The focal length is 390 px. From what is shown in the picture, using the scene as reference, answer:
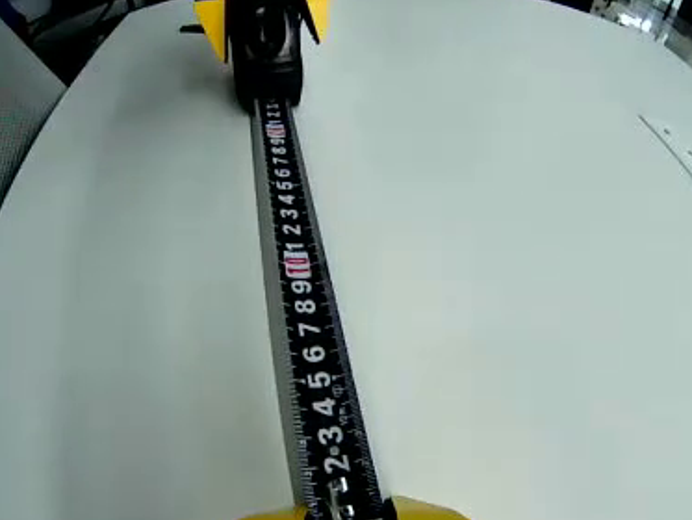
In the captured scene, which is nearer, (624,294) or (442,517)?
(442,517)

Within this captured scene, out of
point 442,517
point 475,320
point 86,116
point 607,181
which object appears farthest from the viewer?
point 86,116

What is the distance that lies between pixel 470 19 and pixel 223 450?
1.711 ft

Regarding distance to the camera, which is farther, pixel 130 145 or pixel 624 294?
pixel 130 145

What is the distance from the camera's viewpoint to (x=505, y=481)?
0.399 feet

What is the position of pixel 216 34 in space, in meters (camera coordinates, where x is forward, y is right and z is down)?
(0.219, -0.082, -0.152)

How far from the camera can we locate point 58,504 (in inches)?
4.11

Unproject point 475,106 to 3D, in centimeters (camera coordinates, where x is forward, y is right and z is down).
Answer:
(27.1, 9.7, -11.8)

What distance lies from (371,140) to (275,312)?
132mm

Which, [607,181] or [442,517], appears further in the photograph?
[607,181]

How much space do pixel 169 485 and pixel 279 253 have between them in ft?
0.337

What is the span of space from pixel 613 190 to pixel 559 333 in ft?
0.465

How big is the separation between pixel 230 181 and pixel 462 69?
23.2 cm

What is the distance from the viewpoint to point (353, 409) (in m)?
0.122

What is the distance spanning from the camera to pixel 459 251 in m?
0.185

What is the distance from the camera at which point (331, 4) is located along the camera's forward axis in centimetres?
41.8

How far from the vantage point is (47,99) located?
29.7 centimetres

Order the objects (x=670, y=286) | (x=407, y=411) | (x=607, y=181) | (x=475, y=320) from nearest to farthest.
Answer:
(x=407, y=411) < (x=475, y=320) < (x=670, y=286) < (x=607, y=181)

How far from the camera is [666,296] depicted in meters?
0.179

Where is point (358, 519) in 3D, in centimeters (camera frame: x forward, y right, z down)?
(9.8, 0.4, 7.6)

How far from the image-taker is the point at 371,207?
7.86 inches

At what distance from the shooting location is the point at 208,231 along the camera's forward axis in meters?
0.187

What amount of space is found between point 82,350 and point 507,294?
0.648ft
